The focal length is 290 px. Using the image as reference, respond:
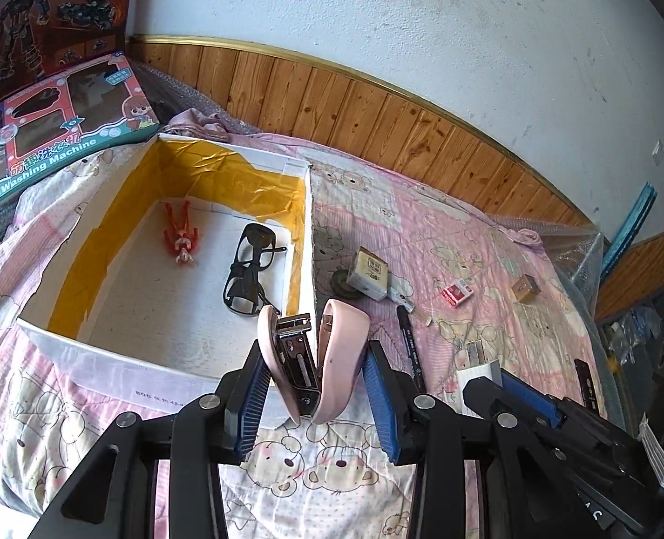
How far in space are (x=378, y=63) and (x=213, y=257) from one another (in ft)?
1.835

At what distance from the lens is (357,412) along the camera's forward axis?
0.939ft

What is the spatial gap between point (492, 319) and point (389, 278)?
0.743 feet

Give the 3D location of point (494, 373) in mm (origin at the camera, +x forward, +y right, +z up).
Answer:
(142, 97, -61)

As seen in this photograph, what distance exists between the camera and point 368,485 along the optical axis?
227mm

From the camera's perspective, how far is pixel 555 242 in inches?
32.30

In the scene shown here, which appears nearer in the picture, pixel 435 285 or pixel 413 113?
pixel 435 285

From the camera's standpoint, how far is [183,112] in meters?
0.514

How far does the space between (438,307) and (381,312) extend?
0.120 metres

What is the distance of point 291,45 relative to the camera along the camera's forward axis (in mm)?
502

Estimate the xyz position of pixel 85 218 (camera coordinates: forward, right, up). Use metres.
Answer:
(0.194, -0.232, 0.050)

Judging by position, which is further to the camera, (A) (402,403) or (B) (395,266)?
(B) (395,266)

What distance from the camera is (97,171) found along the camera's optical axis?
336 mm

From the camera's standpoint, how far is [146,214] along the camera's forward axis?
35.0 centimetres

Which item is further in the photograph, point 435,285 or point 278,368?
point 435,285

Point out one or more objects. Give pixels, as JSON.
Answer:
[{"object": "glasses", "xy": [249, 270]}]

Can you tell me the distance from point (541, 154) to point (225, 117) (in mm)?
888

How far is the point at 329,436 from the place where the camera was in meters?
0.258
